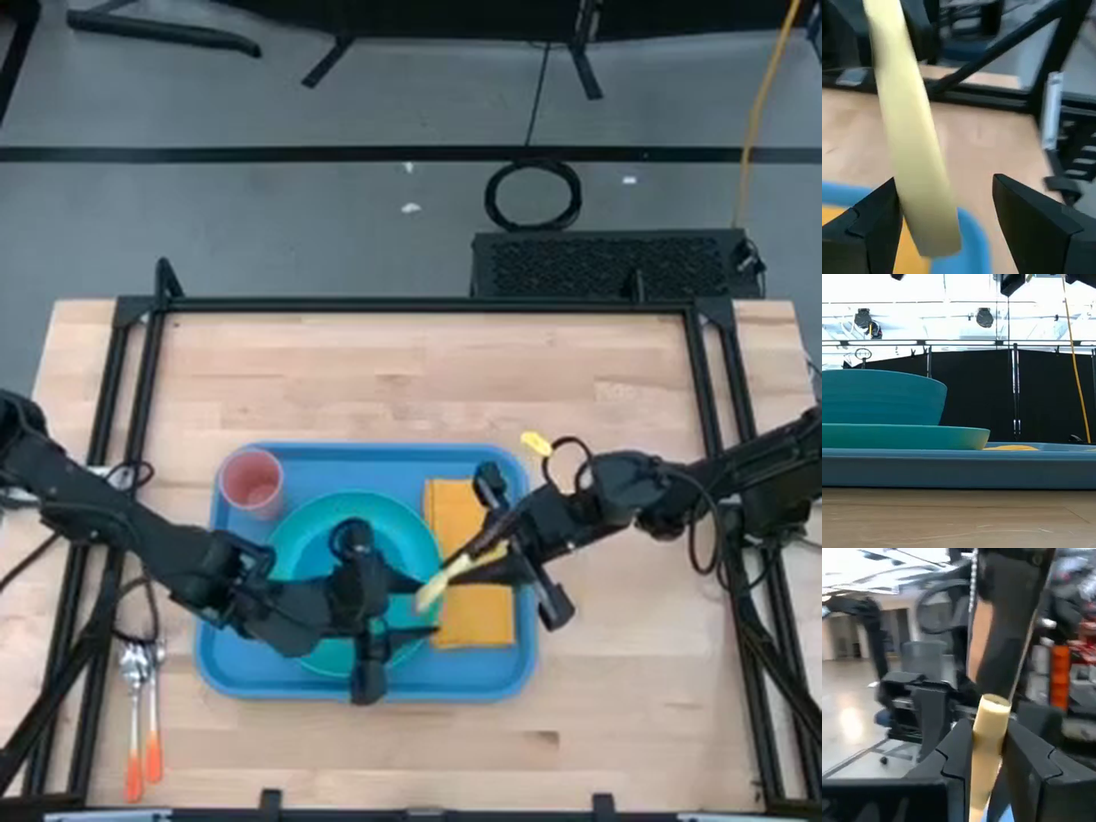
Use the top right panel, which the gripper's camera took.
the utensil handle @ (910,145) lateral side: left
